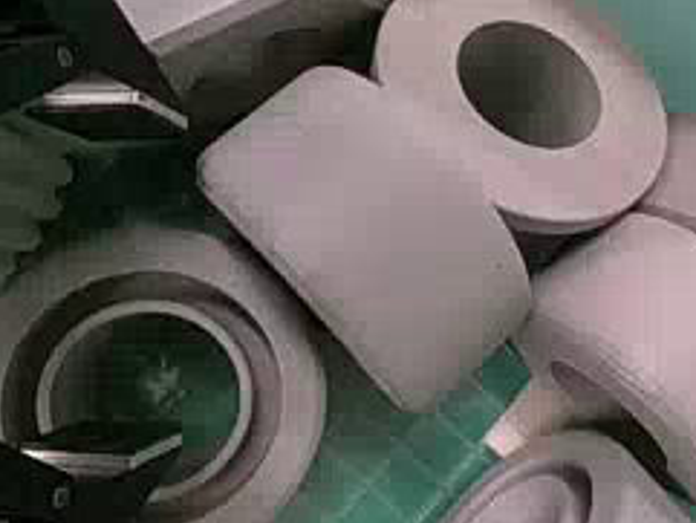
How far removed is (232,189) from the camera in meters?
0.163

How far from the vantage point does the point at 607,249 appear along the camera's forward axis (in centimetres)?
17.9

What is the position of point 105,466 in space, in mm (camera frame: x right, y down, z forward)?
(-50, 43, 139)

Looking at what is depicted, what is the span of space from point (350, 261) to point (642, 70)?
0.426ft

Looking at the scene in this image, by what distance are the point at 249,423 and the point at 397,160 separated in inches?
3.59

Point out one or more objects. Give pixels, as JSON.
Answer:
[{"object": "stepped gray ring", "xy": [284, 417]}]

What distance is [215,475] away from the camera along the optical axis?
19.0cm

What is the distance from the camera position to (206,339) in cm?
23.9

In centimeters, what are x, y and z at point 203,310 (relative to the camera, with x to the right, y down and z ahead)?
(-4.2, 1.5, 19.5)

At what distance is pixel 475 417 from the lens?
24.9 cm

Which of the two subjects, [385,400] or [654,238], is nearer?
[654,238]

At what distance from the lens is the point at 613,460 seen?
178mm

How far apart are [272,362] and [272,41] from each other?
9.3 cm

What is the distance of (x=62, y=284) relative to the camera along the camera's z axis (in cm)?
18.6

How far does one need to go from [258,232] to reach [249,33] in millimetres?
54

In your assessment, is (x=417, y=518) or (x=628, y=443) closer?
(x=628, y=443)

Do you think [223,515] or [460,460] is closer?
[223,515]

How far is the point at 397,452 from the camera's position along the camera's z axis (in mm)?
246
